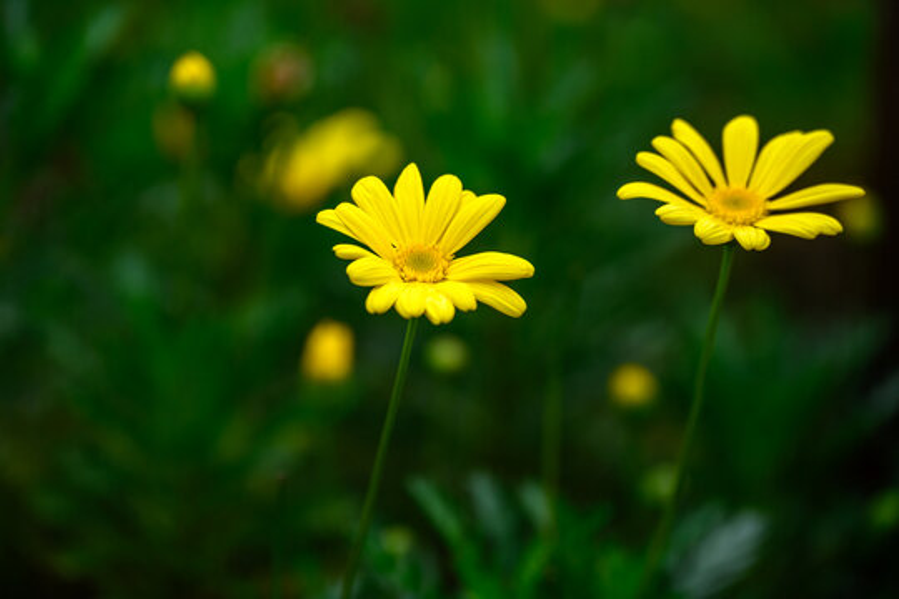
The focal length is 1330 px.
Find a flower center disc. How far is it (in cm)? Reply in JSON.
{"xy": [736, 205], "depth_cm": 29.5}
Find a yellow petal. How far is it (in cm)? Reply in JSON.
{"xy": [816, 197], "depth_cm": 29.1}
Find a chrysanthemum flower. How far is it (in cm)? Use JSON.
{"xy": [740, 183], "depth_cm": 30.2}
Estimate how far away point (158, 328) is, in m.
0.404
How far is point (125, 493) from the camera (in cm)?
42.2
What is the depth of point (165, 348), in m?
0.402
